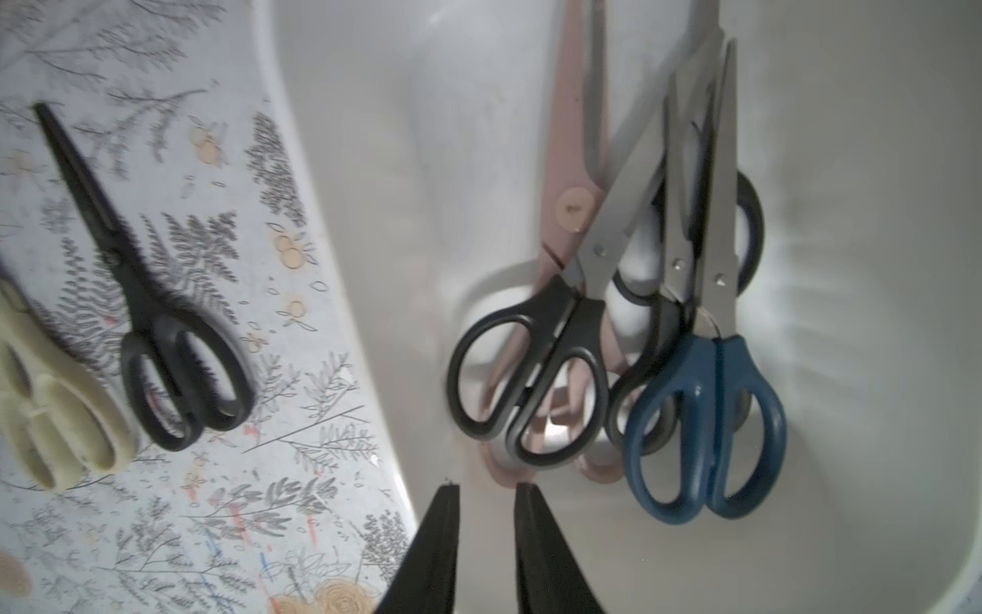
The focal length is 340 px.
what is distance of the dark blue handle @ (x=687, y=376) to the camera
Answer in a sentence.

From where the picture was taken, the dark blue handle @ (x=687, y=376) is about 13.0 centimetres away.

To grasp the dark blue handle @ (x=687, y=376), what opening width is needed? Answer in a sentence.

The dark blue handle @ (x=687, y=376) measures 3.2 centimetres across.

